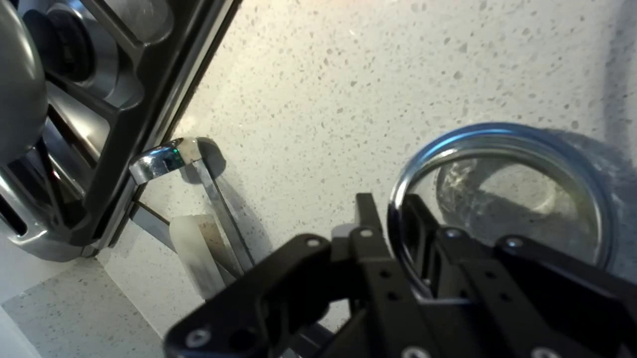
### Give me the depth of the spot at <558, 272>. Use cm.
Roughly 10.5 cm.

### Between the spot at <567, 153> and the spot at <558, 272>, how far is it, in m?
Roughly 0.078 m.

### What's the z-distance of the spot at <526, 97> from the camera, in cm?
Roughly 19.0 cm.

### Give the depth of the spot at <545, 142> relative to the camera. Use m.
Roughly 0.162 m.

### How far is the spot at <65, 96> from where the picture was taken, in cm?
Roughly 38.6 cm.

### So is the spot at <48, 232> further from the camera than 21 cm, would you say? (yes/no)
Yes.

